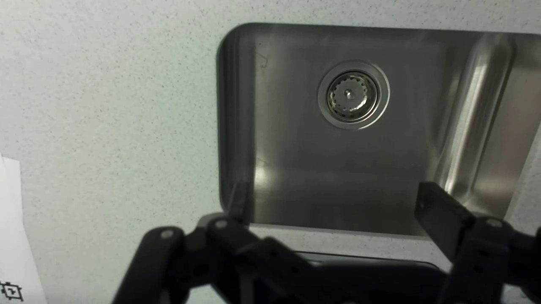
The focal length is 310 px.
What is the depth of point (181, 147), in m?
0.401
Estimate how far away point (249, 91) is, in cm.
51.1
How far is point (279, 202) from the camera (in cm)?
55.7
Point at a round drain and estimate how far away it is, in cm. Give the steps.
Position in the image: (353, 85)
Edge pixels: (318, 95), (389, 95)
Apparent size = 389 - 318 = 71 px
Real size ≈ 11.8 cm
Depth = focal length × real size / apparent size = 310 × 11.8 / 71 = 51.5 cm
